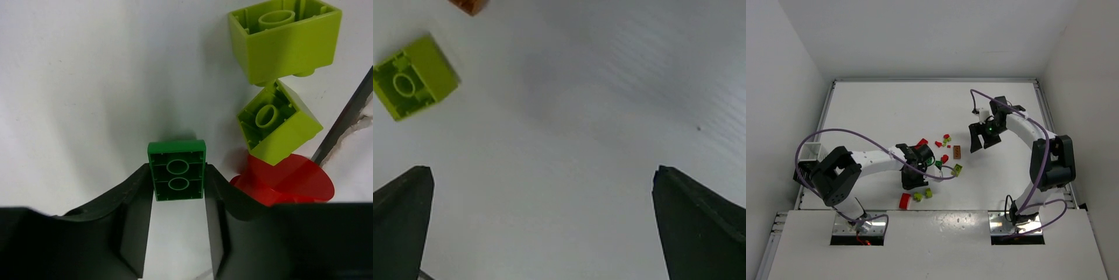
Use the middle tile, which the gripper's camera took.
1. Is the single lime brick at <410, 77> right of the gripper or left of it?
left
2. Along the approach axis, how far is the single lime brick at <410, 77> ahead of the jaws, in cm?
8.1
